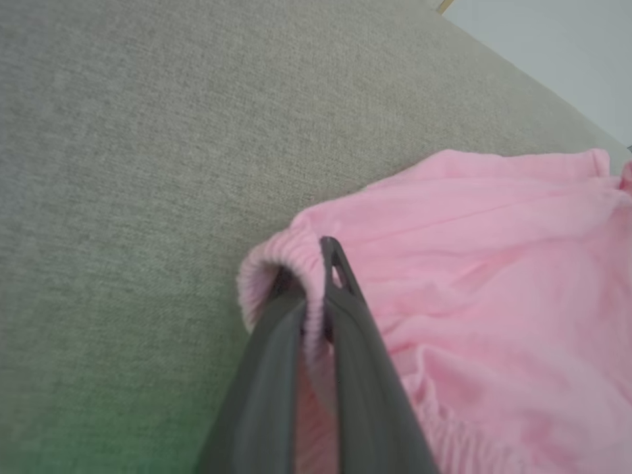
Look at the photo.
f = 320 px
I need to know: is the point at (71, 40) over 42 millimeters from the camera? Yep.
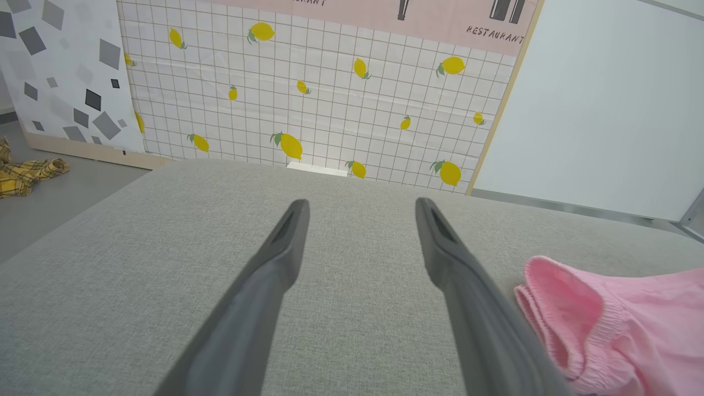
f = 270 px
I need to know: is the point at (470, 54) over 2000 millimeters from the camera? Nope.
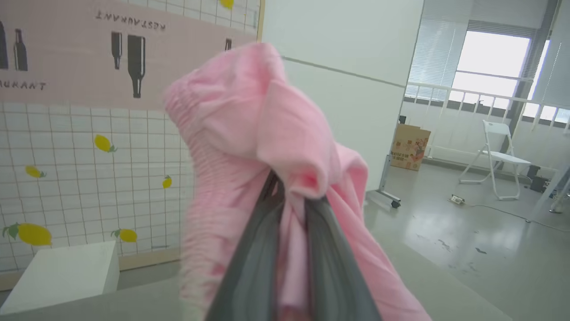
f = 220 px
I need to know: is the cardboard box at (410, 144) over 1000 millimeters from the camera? Yep.
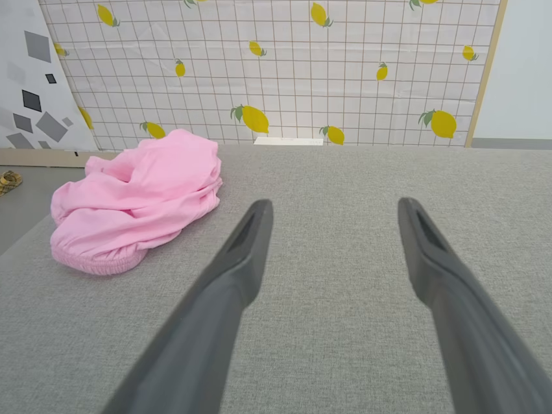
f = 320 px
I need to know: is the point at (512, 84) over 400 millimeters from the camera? Yep.
